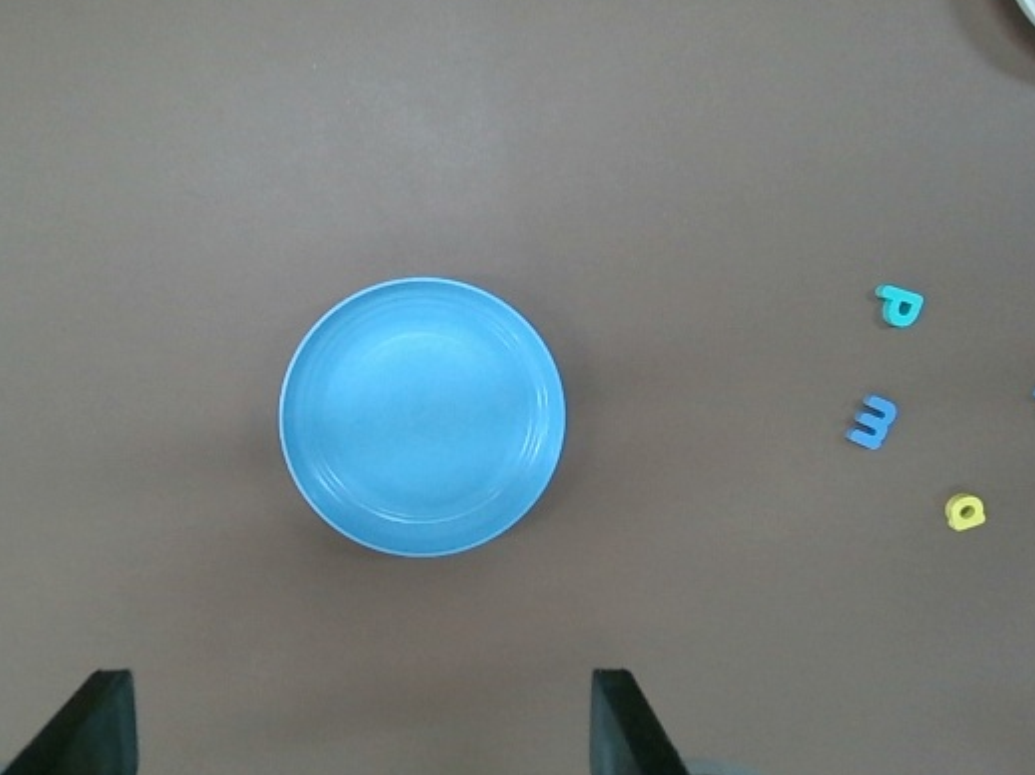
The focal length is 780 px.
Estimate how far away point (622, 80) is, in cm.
52.3
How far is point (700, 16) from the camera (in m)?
0.52
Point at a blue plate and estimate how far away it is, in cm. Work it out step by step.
Location: (422, 416)
Edge pixels: (280, 417), (564, 417)
Size in the image = 564 - 280 = 284 px
Real size ≈ 19.6 cm
Depth = focal length · real size / size in the image = 780 · 19.6 / 284 = 53.8 cm
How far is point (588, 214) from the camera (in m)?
0.54
